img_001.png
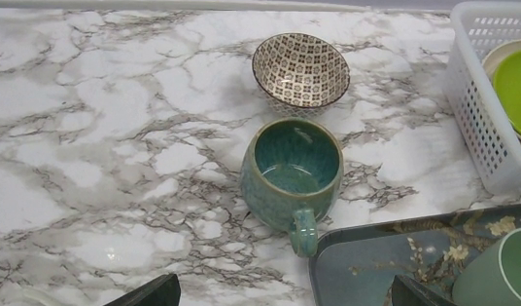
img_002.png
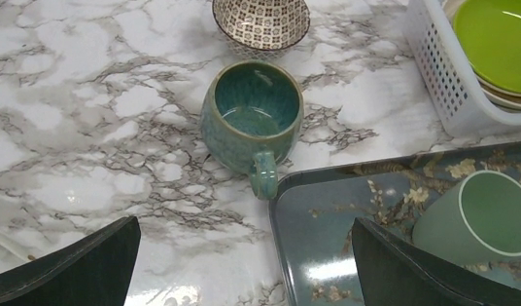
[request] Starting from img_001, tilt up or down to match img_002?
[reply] down
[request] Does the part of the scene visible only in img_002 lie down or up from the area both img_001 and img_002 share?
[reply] down
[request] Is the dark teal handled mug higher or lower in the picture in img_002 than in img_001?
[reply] higher
